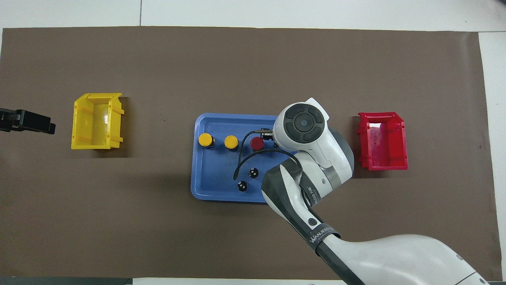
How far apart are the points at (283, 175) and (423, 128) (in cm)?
62.6
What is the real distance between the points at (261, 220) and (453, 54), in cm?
82.5
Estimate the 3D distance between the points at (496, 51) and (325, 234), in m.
0.94
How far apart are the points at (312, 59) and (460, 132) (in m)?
0.52
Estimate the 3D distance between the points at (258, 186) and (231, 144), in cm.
16.5
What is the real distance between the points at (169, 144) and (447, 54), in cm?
94.7
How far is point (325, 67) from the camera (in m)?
0.89
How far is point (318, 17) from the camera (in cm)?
90.9
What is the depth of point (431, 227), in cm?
82.7
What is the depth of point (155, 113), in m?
0.87
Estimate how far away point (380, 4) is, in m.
0.91
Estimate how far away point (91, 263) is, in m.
0.81
